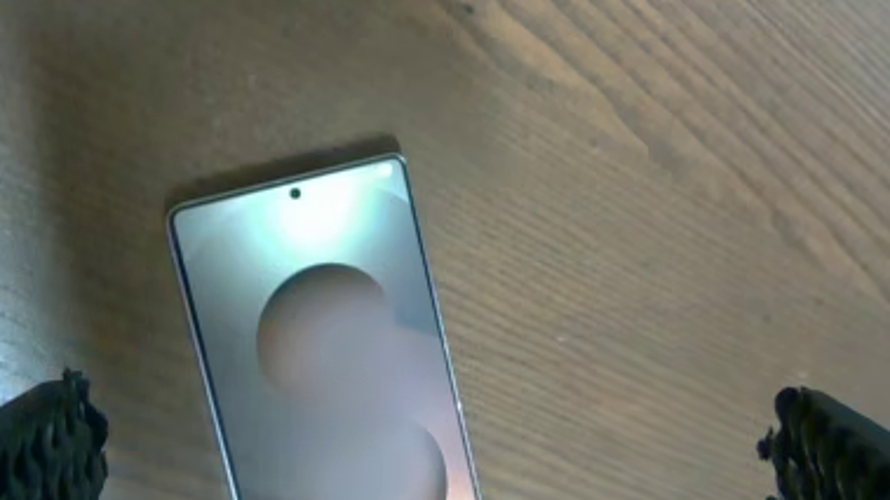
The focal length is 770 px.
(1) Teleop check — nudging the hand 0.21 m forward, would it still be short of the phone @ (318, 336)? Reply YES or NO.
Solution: NO
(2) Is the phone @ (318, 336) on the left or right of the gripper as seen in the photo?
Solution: left
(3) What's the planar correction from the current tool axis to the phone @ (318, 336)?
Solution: 0.041 m left, 0.082 m down
